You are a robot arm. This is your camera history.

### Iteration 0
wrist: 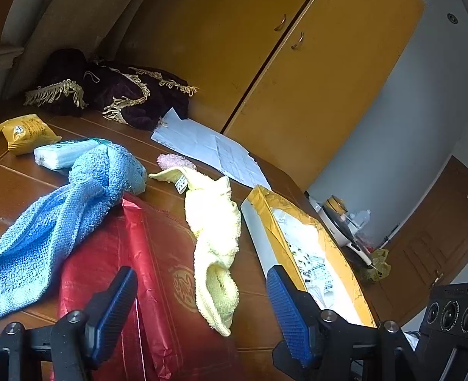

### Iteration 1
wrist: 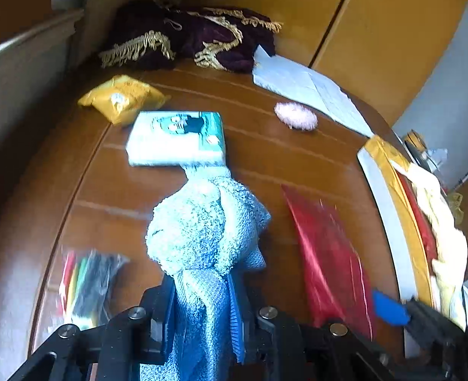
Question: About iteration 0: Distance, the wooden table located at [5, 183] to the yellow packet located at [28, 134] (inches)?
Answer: 2.4 inches

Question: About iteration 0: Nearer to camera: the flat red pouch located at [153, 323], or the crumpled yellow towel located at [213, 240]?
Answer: The flat red pouch

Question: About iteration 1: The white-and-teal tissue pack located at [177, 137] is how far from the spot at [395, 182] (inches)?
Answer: 9.8 inches

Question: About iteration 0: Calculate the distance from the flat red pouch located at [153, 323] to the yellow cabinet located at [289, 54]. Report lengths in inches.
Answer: 28.1 inches

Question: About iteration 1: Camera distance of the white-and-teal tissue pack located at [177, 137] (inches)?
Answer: 6.9 inches

